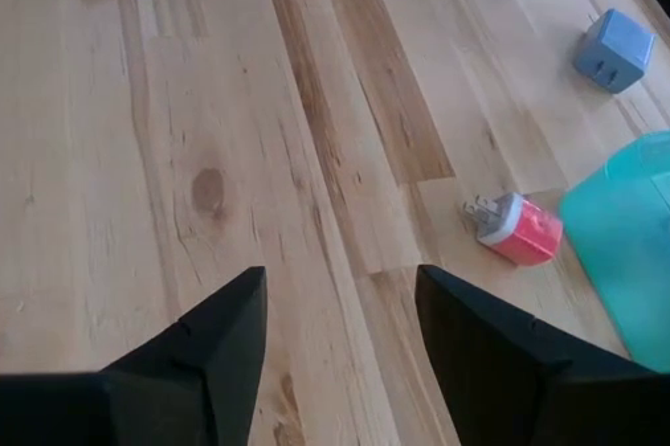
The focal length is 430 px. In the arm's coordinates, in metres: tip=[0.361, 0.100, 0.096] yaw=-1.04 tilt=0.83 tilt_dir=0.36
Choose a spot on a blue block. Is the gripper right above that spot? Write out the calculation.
Blue block: pixel (613, 53)
Where the gripper would land: (289, 343)
Offset right in the picture ≈ 0.245 m
Offset up in the picture ≈ 0.220 m
Picture right, in the arm's axes = (cos(yaw), sin(yaw)) = (cos(-1.04), sin(-1.04)) = (0.506, -0.862)
Picture up, in the arm's axes = (-sin(yaw), cos(yaw)) = (0.862, 0.506)
Move = offset right × picture right + offset up × picture up = 0.245 × (0.506, -0.862) + 0.220 × (0.862, 0.506) = (0.314, -0.100) m
Target = tip + move = (0.361, 0.100) + (0.314, -0.100) = (0.675, 0.000) m
Length of the move = √(0.314² + (-0.100)²) = 0.330 m
Lined up (within 0.02 m)? 0.330 ≥ 0.02, so no
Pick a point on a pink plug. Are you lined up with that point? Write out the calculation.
Pink plug: pixel (519, 229)
Where the gripper would land: (289, 343)
Offset right in the picture ≈ 0.122 m
Offset up in the picture ≈ 0.060 m
Picture right, in the arm's axes = (cos(yaw), sin(yaw)) = (cos(-1.04), sin(-1.04)) = (0.506, -0.862)
Picture up, in the arm's axes = (-sin(yaw), cos(yaw)) = (0.862, 0.506)
Move = offset right × picture right + offset up × picture up = 0.122 × (0.506, -0.862) + 0.060 × (0.862, 0.506) = (0.113, -0.075) m
Target = tip + move = (0.361, 0.100) + (0.113, -0.075) = (0.474, 0.025) m
Length of the move = √(0.113² + (-0.075)²) = 0.136 m
Lined up (within 0.02 m)? 0.136 ≥ 0.02, so no
